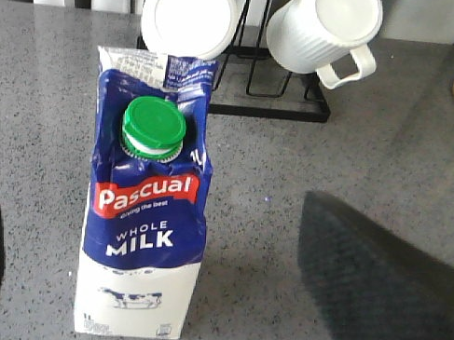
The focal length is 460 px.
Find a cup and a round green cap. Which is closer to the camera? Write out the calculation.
Cup: at (327, 23), depth ≈ 42.0 cm
Round green cap: at (154, 124), depth ≈ 21.3 cm
Comparison: 21.3 < 42.0
Answer: round green cap
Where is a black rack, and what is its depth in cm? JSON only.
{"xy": [253, 87], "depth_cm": 55.9}
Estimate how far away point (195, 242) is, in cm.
24.5
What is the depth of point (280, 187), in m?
0.447
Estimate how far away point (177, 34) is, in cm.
41.0
